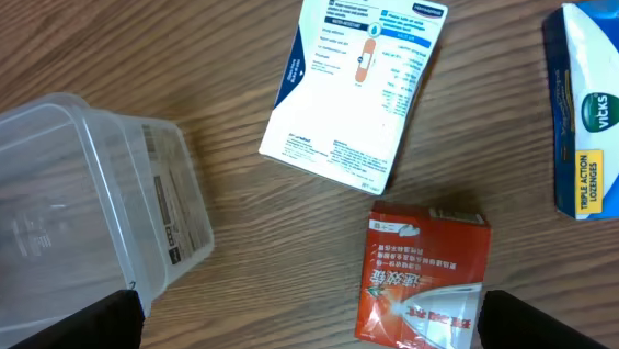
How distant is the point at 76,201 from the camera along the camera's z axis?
1.038 ft

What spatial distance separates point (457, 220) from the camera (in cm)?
21.4

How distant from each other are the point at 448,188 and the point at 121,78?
0.268 m

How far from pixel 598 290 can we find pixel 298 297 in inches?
7.71

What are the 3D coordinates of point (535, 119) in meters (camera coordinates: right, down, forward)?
(0.137, -0.034, 0.216)

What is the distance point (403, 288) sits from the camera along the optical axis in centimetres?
22.0

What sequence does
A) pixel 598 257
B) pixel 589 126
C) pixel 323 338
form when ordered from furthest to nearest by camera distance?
pixel 323 338
pixel 598 257
pixel 589 126

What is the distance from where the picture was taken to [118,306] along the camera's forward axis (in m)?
0.084

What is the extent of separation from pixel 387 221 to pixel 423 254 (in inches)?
1.16

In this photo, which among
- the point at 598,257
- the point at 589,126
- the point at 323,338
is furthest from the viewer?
the point at 323,338

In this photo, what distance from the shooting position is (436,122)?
0.231m

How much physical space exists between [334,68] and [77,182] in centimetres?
25.6

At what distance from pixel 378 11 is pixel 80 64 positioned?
0.254 meters

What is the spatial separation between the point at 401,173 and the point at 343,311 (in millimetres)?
111

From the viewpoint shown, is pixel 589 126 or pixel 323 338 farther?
pixel 323 338

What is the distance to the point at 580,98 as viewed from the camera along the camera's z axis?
7.24 inches

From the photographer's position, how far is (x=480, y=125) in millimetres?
224

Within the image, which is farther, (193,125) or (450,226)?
(193,125)

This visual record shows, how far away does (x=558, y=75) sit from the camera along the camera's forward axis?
20.0 cm

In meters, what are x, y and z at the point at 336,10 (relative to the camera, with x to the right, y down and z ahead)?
(0.016, -0.094, 0.204)

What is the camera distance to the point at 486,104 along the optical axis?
222mm

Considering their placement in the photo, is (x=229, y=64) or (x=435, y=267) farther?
(x=229, y=64)

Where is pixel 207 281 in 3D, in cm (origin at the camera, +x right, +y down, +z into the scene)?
(-8.4, 8.8, 29.1)
